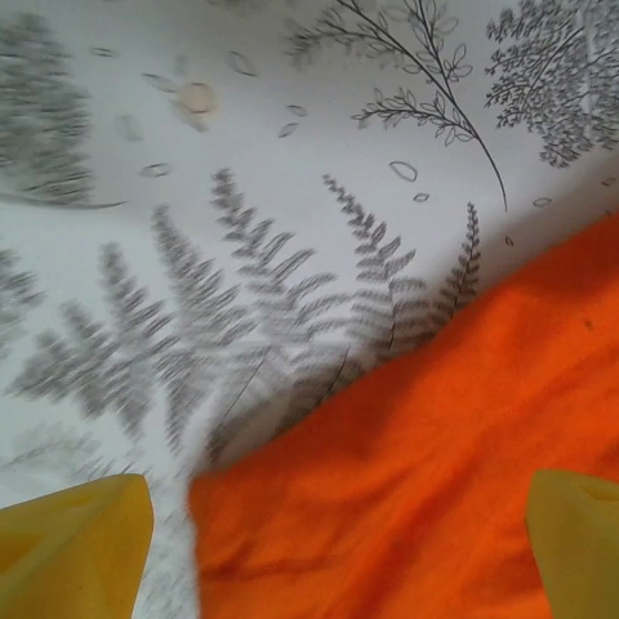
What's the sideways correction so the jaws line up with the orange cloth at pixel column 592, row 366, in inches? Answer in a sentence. Centering the tool tip on the orange cloth at pixel column 592, row 366 calls for a sideways translation of 3.1 inches to the right.
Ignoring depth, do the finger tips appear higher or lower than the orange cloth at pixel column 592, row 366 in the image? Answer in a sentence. The finger tips are lower in the image.
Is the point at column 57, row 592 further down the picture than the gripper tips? Yes.
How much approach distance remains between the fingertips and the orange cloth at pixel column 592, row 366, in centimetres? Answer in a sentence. Along the gripper's pointing direction, the orange cloth at pixel column 592, row 366 lies ahead of the fingertips by 6.1 centimetres.
